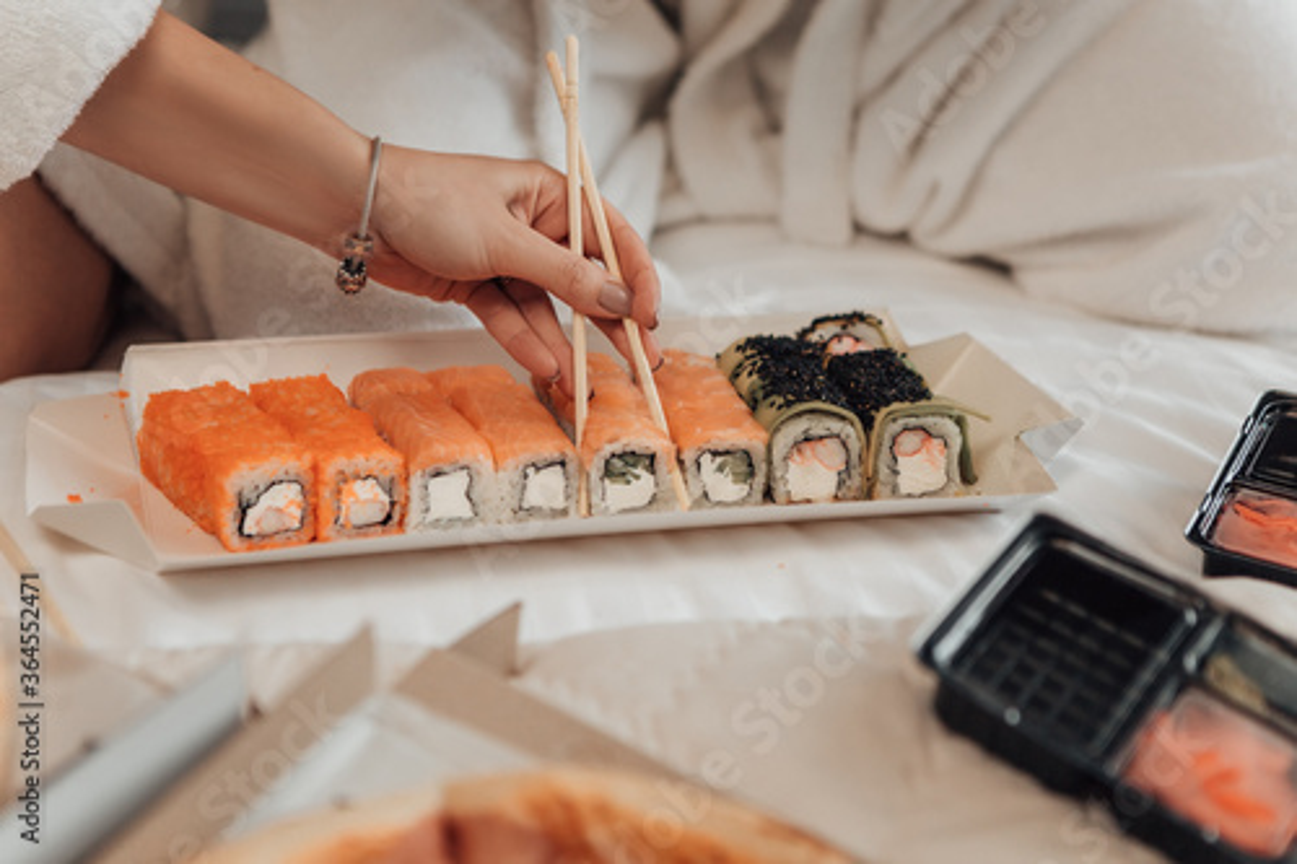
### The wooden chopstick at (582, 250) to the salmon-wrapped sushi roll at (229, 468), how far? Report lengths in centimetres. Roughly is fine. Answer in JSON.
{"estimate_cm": 17}

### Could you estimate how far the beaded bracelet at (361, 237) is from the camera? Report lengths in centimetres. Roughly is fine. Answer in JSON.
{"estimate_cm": 66}

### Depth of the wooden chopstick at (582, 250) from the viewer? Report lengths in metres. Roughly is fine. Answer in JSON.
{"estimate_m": 0.67}

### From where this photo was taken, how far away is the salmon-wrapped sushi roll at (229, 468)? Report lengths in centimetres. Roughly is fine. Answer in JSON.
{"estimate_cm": 58}

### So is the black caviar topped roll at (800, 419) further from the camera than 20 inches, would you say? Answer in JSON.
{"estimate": true}

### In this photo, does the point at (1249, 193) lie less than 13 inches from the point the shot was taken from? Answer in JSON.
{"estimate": false}

